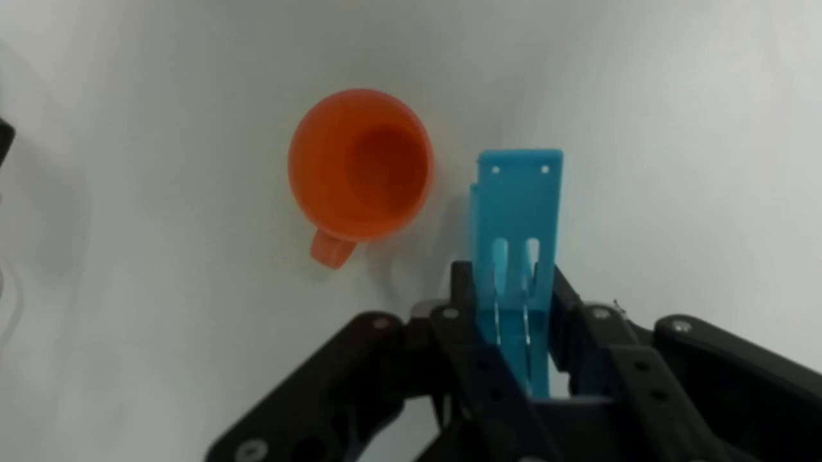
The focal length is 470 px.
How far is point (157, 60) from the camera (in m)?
0.243
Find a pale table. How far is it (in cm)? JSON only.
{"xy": [680, 161], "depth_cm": 19.2}
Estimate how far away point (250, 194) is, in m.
0.239
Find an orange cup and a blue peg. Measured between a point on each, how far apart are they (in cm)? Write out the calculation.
Orange cup: at (378, 179), depth ~ 21.7 cm
Blue peg: at (519, 205), depth ~ 13.4 cm
Gap across the image ~ 4.9 cm
Depth gap = 21.7 - 13.4 = 8.3 cm
Total distance = sqrt(gap across the image**2 + depth gap**2) = sqrt(4.9**2 + 8.3**2) = 9.6 cm
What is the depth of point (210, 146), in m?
0.241
